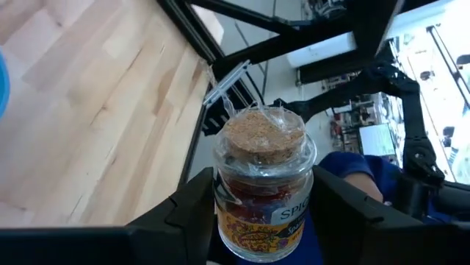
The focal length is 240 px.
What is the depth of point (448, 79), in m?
3.686
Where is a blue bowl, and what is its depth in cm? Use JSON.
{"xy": [2, 95], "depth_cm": 19.6}
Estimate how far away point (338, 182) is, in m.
0.086
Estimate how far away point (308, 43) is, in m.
0.511
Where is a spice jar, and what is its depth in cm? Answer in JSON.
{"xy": [265, 152], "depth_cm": 7.6}
